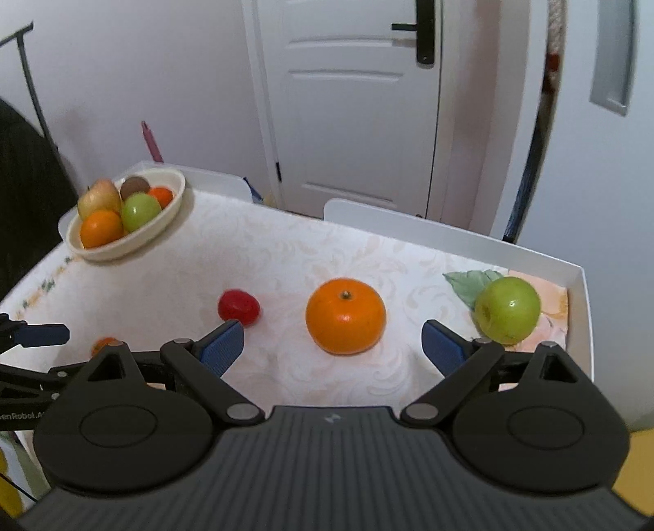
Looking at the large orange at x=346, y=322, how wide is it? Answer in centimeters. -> 5.8
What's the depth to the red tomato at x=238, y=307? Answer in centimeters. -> 23.4
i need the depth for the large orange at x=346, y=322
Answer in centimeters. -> 20.0
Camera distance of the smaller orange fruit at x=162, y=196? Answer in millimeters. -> 366
